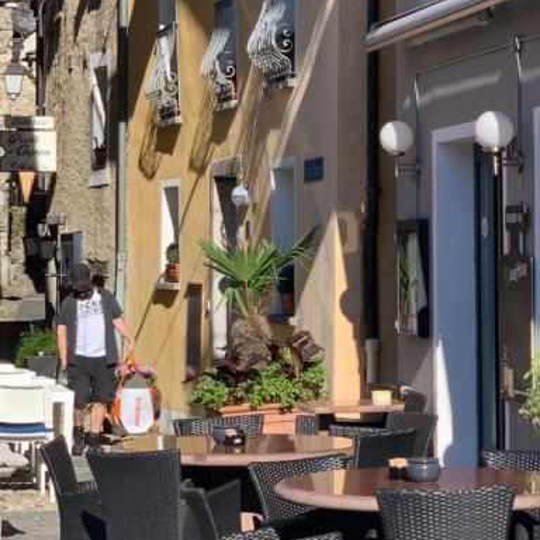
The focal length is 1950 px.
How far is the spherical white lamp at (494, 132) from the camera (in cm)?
1149.2
